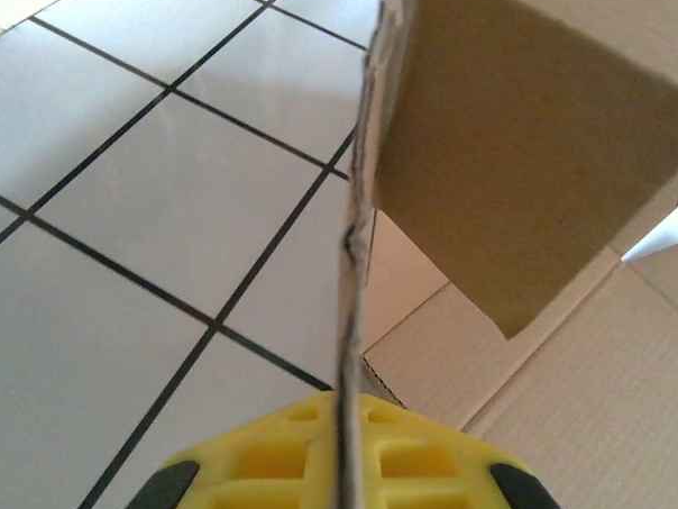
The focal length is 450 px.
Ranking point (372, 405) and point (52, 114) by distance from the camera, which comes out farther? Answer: Point (52, 114).
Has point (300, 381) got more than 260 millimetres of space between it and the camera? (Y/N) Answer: N.
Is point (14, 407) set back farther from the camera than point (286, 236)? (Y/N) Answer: N.
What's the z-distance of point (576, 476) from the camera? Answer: 175 millimetres.
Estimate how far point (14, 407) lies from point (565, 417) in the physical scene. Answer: 215 millimetres.
